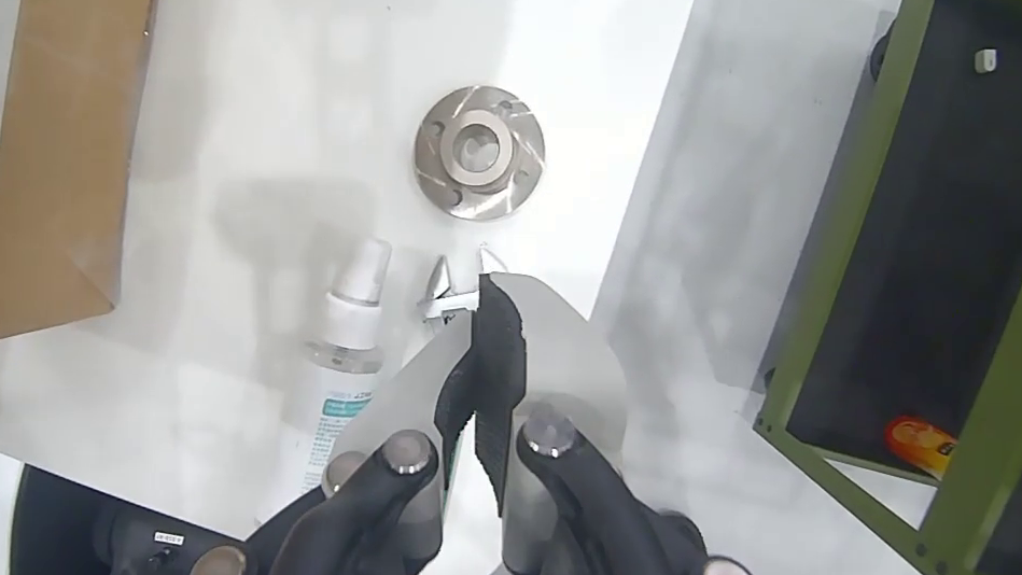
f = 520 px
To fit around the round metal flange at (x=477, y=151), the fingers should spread 5.6cm.
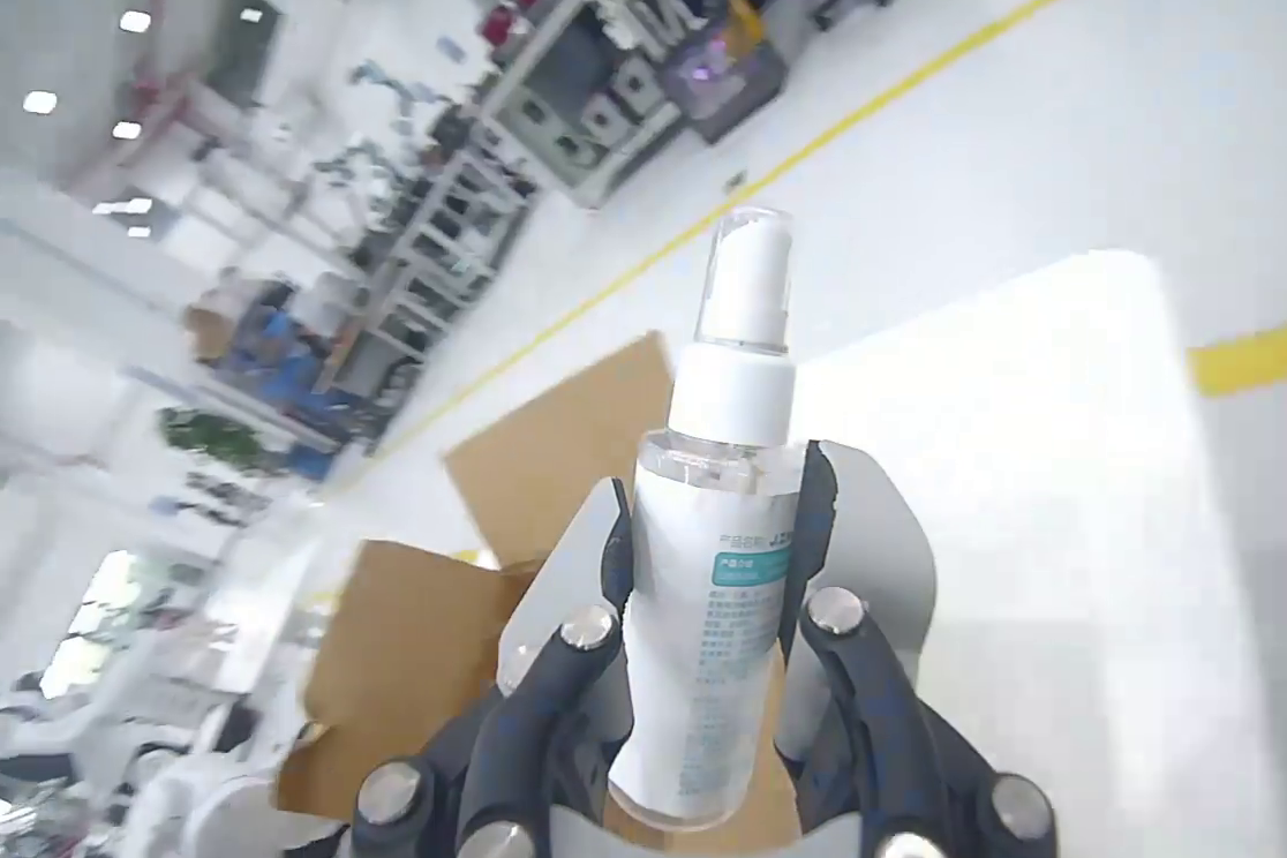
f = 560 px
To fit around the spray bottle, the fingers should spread 3.3cm.
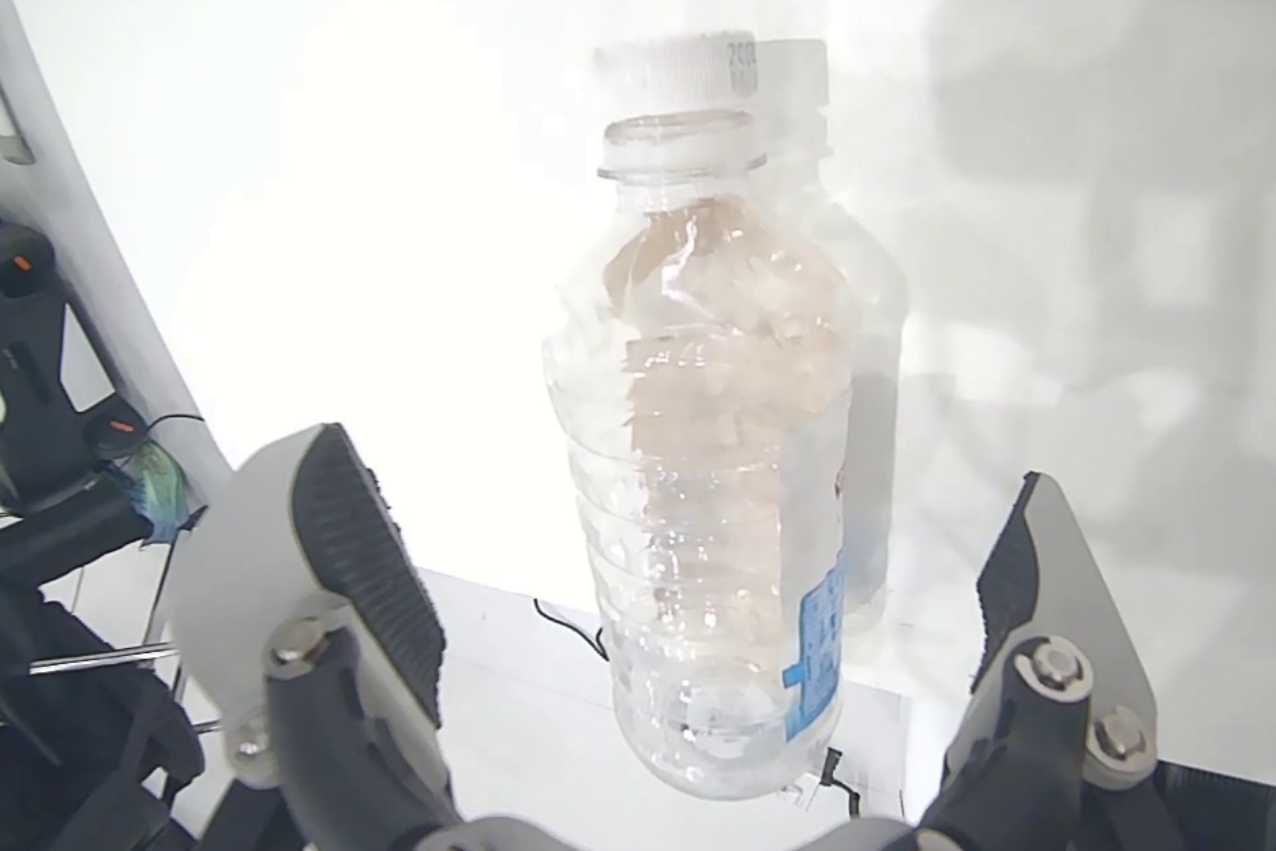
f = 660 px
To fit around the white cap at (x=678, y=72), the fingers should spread 1.5cm.
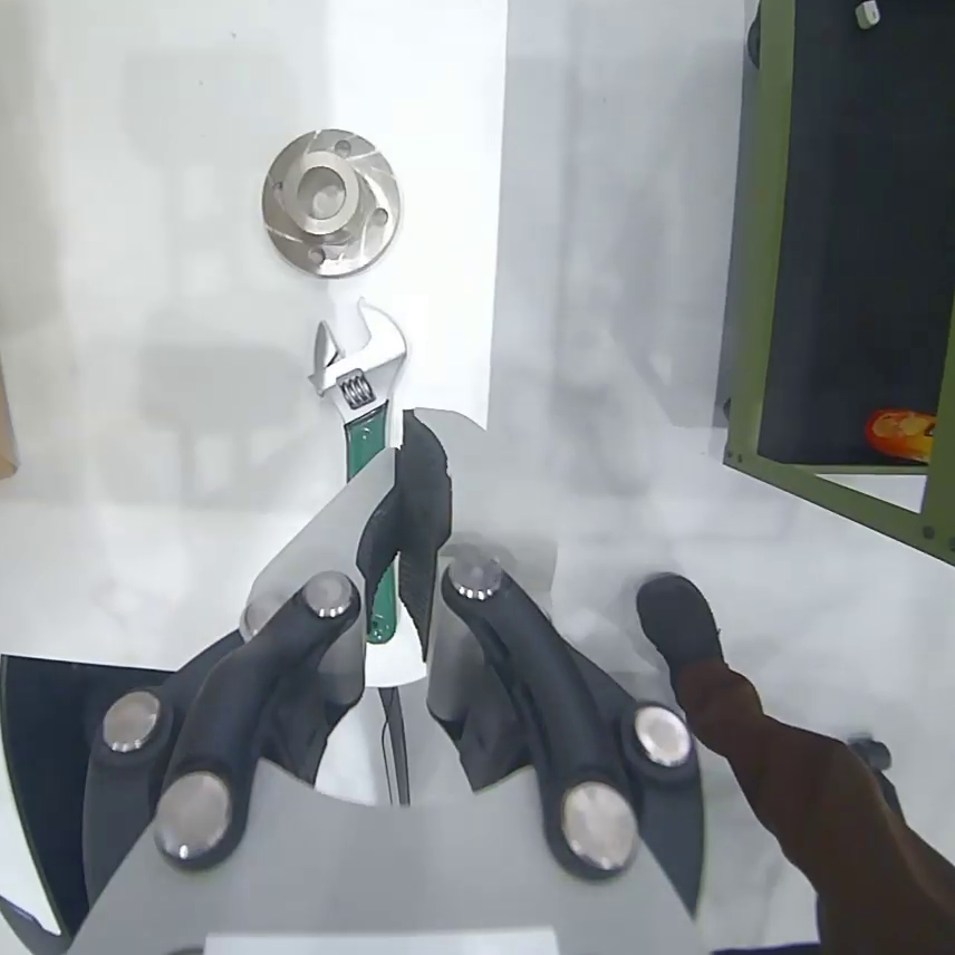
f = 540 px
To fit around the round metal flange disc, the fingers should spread 5.6cm.
